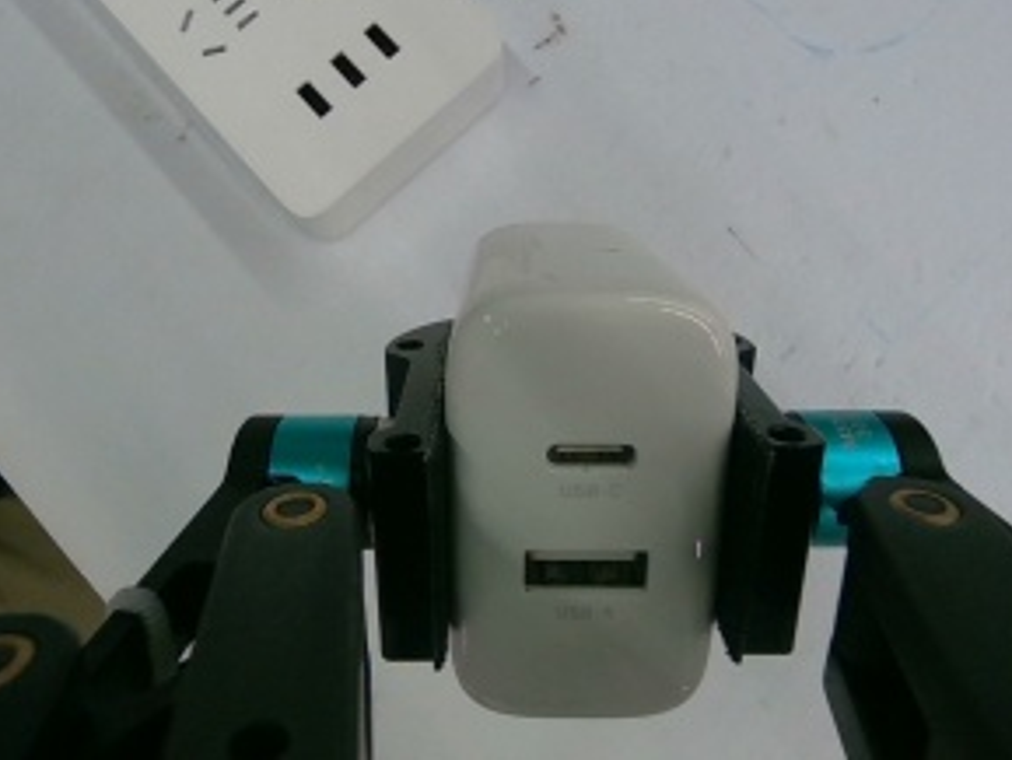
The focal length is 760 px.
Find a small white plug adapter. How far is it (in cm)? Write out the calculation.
Position in the image: (593, 369)
Endpoints: (456, 471), (723, 471)
Span in pixels = 723 − 456 = 267 px
Actual span ≈ 2.9 cm
Distance from the camera = focal length × actual span ÷ span in pixels = 760 × 2.9 ÷ 267 = 8.3 cm
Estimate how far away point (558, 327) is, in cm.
7.8
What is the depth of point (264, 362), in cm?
25.6
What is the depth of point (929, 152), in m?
0.258
